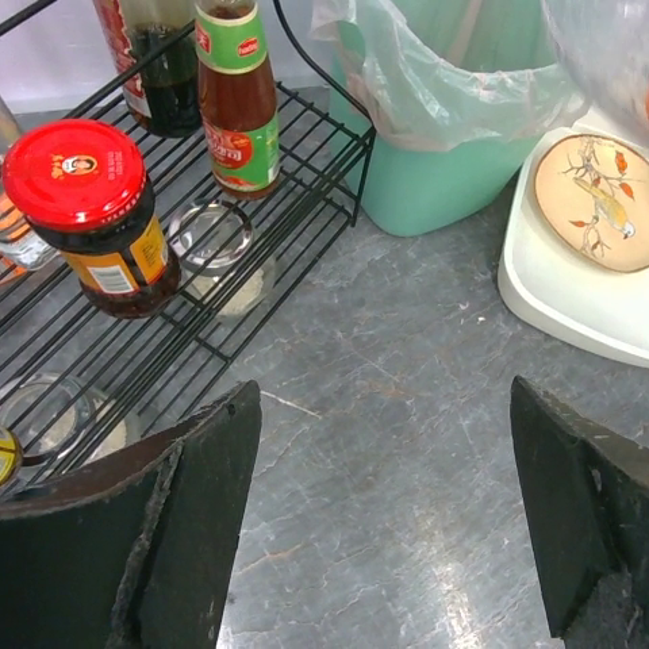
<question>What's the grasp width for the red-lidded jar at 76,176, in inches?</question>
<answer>About 2.3 in</answer>
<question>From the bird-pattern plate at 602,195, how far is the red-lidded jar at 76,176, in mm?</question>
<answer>About 608 mm</answer>
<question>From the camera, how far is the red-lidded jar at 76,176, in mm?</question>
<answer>About 266 mm</answer>
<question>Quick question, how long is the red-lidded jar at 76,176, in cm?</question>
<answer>About 13.6 cm</answer>
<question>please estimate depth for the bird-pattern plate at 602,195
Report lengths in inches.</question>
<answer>About 26.9 in</answer>
